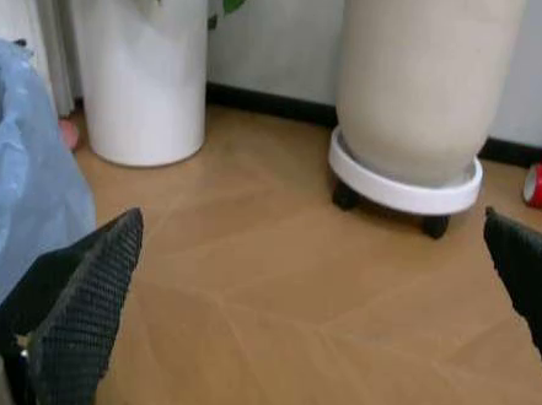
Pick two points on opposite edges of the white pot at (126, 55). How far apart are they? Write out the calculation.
Real size: about 33.9 cm
Opposite edges: (78, 55), (205, 55)
Size in the image = 205 - 78 = 127 px
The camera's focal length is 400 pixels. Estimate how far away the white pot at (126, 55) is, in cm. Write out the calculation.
Depth = focal length * real size / size in the image = 400 * 33.9 / 127 = 106.8 cm
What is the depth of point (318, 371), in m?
0.672
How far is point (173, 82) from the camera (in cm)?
106.3
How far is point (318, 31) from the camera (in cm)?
137.6
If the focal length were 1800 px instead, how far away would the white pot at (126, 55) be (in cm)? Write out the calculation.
Depth = focal length * real size / size in the image = 1800 * 33.9 / 127 = 480.5 cm
